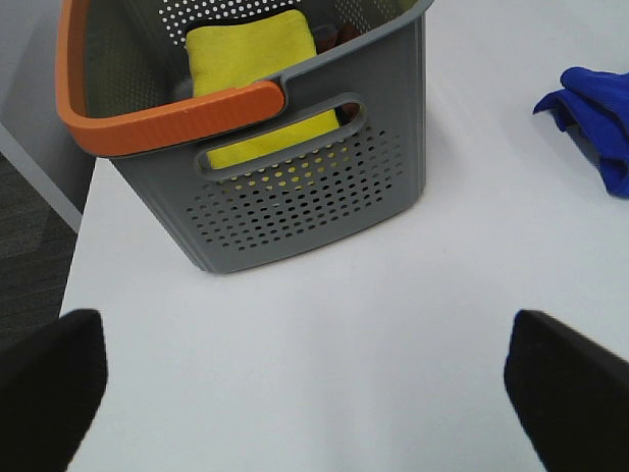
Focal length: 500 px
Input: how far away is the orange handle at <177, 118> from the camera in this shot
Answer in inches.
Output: 11.2in
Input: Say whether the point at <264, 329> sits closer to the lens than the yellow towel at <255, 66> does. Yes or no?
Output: yes
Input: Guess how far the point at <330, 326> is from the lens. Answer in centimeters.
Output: 39.5cm
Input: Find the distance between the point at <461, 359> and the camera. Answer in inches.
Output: 14.0in
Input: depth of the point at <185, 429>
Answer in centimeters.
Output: 37.7cm
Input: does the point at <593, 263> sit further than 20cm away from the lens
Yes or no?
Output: yes
